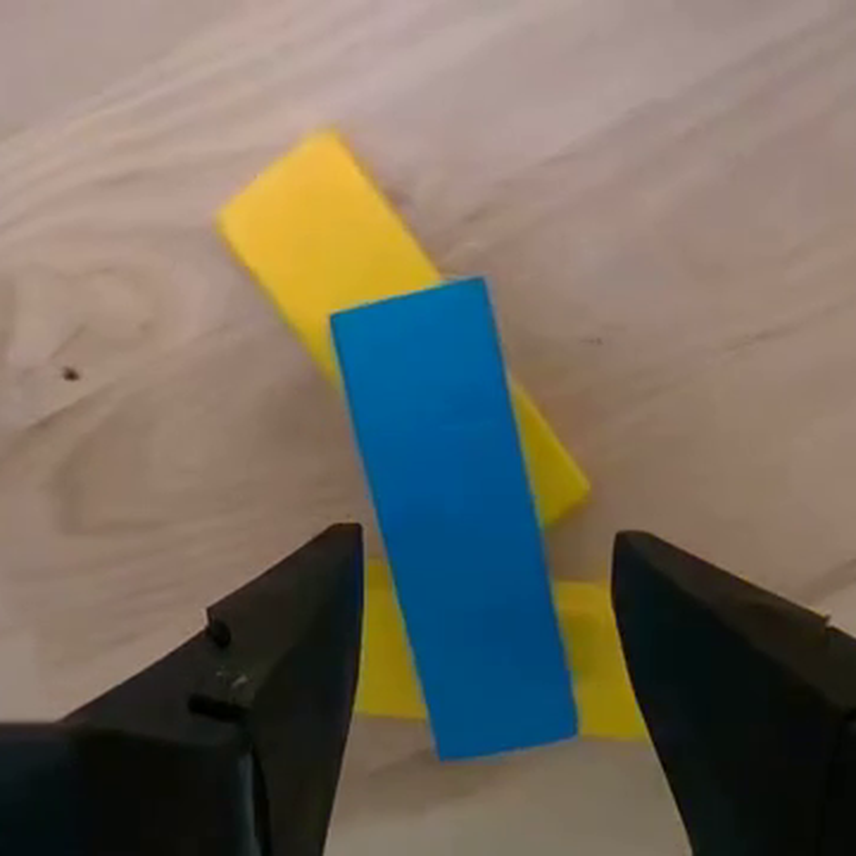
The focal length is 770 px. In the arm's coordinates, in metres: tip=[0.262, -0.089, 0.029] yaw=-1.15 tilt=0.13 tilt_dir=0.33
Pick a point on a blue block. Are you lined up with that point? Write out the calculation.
Blue block: pixel (452, 510)
Going straight down, the gripper lands at: (478, 547)
Offset right in the picture ≈ -0.004 m
Offset up in the picture ≈ 0.006 m
Picture right, in the arm's axes = (cos(yaw), sin(yaw)) = (cos(-1.15), sin(-1.15)) = (0.408, -0.913)
Picture up, in the arm's axes = (-sin(yaw), cos(yaw)) = (0.913, 0.408)
Move = offset right × picture right + offset up × picture up = -0.004 × (0.408, -0.913) + 0.006 × (0.913, 0.408) = (0.004, 0.006) m
Target = tip + move = (0.262, -0.089) + (0.004, 0.006) = (0.266, -0.083) m
Distance to move = √(0.004² + 0.006²) = 0.007 m
Lined up (within 0.02 m)? 0.007 < 0.02, so yes
